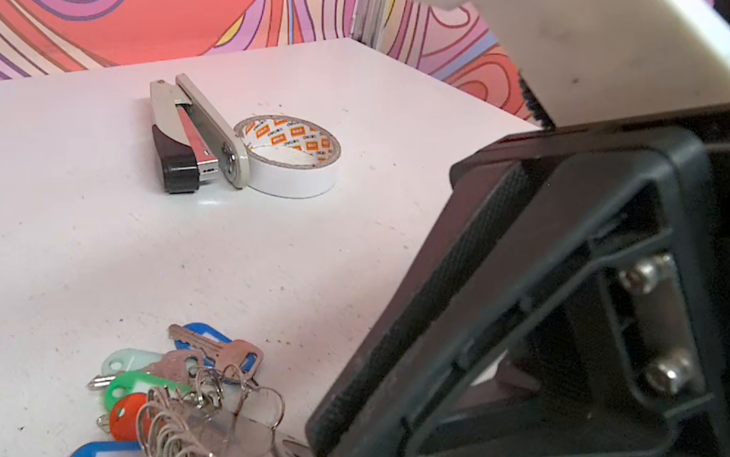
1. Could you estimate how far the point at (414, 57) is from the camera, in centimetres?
Around 83.5 cm
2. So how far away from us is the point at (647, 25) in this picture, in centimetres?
Around 11.2 cm
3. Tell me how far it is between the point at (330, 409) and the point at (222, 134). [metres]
Around 0.325 m
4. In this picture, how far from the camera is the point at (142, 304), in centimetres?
Around 29.6 cm
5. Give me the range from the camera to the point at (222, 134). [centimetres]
Around 40.2 cm
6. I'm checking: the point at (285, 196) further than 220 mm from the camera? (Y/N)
Y
